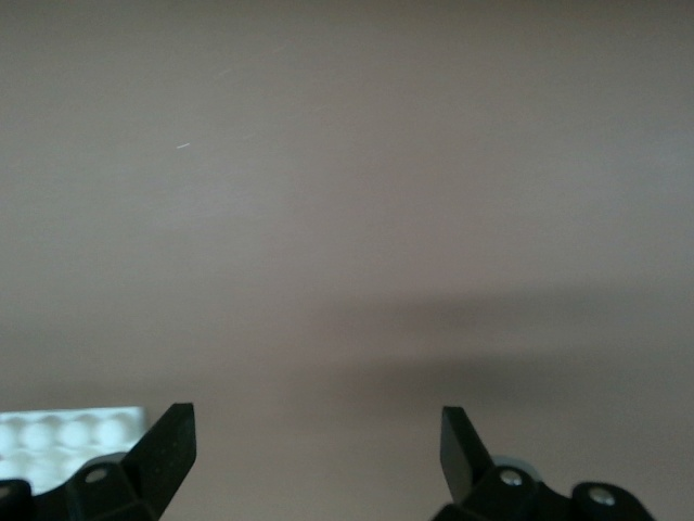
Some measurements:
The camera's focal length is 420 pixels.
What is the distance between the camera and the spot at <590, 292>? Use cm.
36.7

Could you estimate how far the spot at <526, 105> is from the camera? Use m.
0.362

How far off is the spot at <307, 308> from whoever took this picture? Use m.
0.372

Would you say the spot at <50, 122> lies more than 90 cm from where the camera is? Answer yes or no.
no

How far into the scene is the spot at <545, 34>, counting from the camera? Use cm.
35.9

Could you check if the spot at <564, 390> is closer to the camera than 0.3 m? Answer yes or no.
no

